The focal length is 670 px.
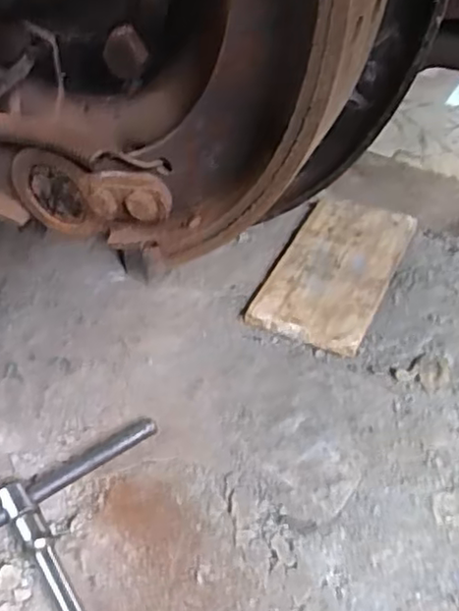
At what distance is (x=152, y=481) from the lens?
49.3 cm

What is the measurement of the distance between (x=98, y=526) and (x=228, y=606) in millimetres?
109

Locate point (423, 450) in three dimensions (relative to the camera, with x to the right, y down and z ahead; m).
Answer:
(0.146, 0.109, 0.503)

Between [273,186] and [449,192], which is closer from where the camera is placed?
[273,186]

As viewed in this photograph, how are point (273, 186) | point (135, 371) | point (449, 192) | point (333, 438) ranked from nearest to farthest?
point (273, 186) < point (333, 438) < point (135, 371) < point (449, 192)

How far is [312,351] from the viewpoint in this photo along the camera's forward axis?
1.840ft

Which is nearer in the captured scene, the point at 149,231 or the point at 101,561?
the point at 149,231

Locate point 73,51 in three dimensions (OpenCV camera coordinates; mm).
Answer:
(-61, -99, 262)

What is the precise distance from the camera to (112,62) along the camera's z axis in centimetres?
25.3

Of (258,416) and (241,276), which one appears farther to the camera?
(241,276)

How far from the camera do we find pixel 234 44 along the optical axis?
7.89 inches

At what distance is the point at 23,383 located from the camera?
0.557 m

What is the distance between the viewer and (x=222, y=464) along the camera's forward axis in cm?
50.2

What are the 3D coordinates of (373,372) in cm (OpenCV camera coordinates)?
(11.9, 5.6, 55.1)

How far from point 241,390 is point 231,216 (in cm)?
32.8

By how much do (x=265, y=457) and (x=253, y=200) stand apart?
1.054 ft

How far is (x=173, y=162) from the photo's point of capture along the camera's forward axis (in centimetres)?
24.6

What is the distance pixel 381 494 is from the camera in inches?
18.82

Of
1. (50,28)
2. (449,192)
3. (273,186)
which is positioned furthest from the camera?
(449,192)

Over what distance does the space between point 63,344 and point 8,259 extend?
14.1 cm

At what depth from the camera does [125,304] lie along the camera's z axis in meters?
0.614

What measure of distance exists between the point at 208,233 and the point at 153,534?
0.974 ft
